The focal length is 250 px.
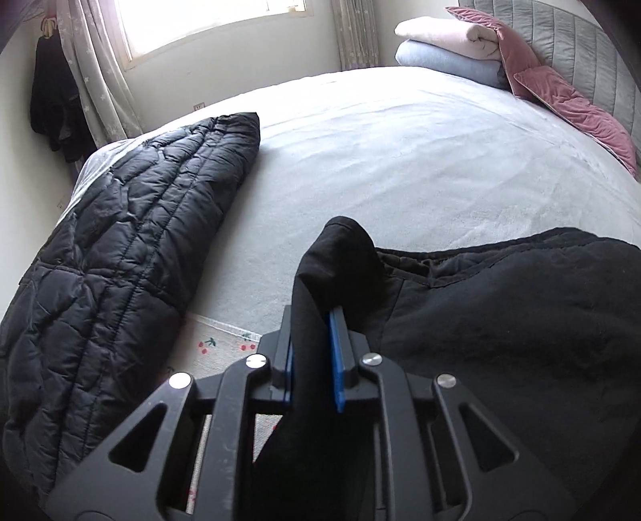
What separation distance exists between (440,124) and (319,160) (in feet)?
0.858

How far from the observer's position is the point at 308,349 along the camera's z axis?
89mm

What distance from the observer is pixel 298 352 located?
8.6 cm

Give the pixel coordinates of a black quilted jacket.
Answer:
[120, 261]

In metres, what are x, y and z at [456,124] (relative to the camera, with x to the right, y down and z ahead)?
(0.269, -0.245, 0.354)

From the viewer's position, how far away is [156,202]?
7.40 inches

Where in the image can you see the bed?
(401,160)

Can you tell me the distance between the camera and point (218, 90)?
143.1 cm

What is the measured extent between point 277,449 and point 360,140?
1.158 ft

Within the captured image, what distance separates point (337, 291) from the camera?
0.122 meters

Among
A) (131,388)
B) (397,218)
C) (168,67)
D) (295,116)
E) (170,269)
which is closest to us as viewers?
(131,388)

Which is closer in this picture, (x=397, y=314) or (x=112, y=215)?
(x=397, y=314)

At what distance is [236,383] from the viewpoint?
65 millimetres

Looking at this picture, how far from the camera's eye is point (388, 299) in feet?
0.481

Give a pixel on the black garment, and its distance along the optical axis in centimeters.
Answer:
(501,321), 11.0 centimeters

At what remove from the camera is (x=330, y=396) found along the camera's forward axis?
8.4 cm

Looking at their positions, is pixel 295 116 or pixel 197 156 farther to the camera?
pixel 295 116

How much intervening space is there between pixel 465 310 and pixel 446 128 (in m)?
0.364

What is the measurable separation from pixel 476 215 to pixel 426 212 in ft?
0.167

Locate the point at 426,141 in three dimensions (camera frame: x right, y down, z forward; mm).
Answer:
(165, -167, 302)
